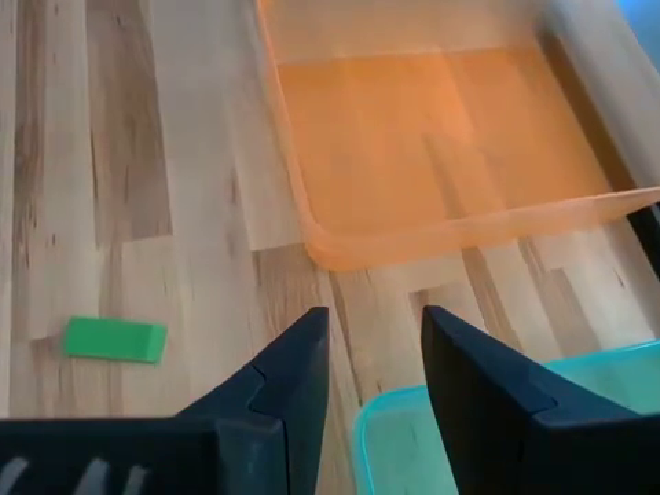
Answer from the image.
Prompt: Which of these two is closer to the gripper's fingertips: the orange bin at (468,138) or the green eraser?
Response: green eraser

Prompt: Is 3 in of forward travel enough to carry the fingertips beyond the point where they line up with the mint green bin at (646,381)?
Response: No

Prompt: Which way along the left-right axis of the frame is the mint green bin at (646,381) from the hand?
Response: right

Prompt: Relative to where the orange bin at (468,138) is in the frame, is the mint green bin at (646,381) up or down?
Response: down

